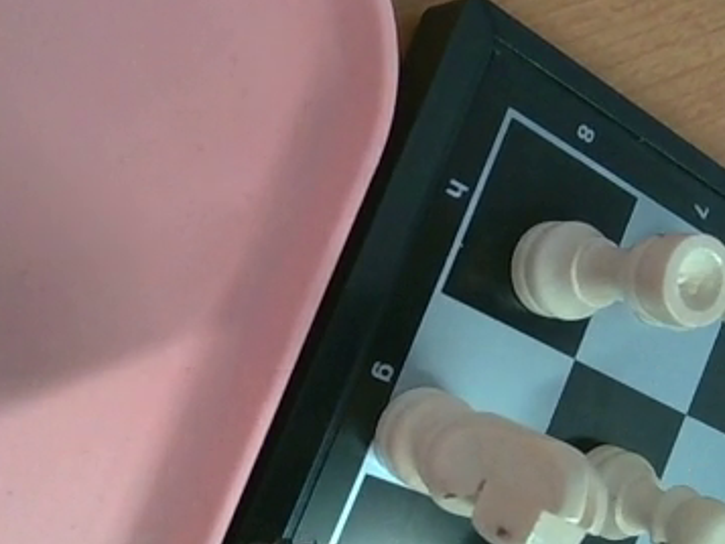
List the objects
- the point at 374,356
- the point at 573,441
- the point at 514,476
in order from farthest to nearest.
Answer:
the point at 573,441 > the point at 374,356 > the point at 514,476

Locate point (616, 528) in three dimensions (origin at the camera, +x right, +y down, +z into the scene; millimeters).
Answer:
(44, 45, 141)

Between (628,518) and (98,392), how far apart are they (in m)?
0.091

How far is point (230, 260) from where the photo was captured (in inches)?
5.04

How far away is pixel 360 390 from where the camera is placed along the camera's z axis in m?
0.126

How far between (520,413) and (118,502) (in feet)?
0.229

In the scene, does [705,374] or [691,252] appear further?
[705,374]

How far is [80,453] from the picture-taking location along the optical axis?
11.9cm

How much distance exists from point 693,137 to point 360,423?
0.334 ft

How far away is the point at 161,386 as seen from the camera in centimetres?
12.4

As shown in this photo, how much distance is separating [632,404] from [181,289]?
0.087m

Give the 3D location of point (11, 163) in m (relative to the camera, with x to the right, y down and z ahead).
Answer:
(-0.051, -0.016, 0.112)

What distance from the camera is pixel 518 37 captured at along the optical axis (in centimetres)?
13.5

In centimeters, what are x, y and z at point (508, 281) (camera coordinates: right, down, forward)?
(2.4, 0.2, 13.7)

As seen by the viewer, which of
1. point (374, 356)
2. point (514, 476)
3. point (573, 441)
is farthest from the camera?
point (573, 441)

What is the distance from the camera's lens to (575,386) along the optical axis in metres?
0.146

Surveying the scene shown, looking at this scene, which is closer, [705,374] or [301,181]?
[301,181]

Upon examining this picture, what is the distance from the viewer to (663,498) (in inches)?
5.26

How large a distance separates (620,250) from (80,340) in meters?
0.083

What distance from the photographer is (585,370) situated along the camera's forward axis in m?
0.147

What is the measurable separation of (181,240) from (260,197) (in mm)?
15

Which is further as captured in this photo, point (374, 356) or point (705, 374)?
point (705, 374)

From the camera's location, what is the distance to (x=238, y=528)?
0.120m
